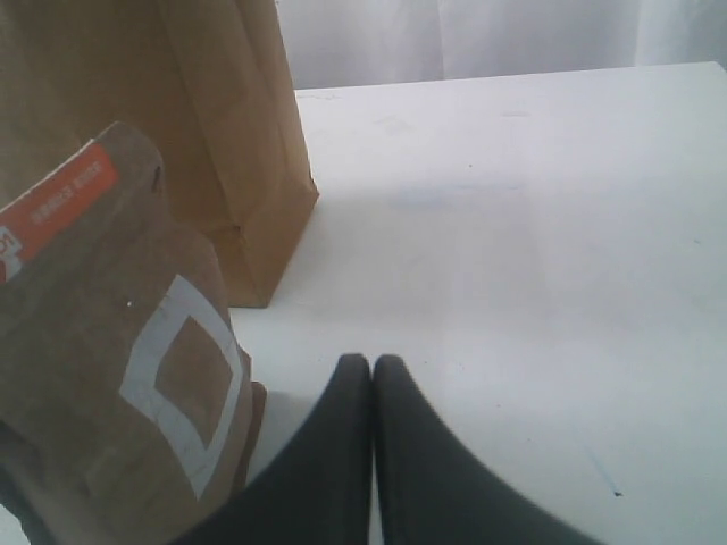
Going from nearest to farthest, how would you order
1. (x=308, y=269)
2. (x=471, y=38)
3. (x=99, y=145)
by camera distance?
1. (x=99, y=145)
2. (x=308, y=269)
3. (x=471, y=38)

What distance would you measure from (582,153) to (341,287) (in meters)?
0.263

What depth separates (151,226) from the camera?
23.2cm

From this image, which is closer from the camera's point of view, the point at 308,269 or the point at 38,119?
the point at 38,119

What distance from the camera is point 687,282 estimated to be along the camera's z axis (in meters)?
0.361

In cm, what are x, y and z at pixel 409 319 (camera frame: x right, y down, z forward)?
(3.1, 4.6, 36.3)

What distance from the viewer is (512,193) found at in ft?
1.532

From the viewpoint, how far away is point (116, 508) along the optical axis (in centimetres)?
18.6

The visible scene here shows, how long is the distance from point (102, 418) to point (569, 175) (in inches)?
16.19

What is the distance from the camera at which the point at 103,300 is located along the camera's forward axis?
0.647 ft

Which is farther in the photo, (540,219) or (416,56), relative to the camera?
(416,56)

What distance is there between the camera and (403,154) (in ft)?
1.783

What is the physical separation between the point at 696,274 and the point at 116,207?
0.347 m

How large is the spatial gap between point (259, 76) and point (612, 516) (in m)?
0.308

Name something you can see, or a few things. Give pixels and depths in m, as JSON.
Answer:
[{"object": "pouch", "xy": [115, 340], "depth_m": 0.198}]

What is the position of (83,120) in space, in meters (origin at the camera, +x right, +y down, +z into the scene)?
(-0.148, -0.068, 0.299)

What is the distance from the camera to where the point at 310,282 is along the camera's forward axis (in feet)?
1.327

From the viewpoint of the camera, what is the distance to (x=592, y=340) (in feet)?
1.089
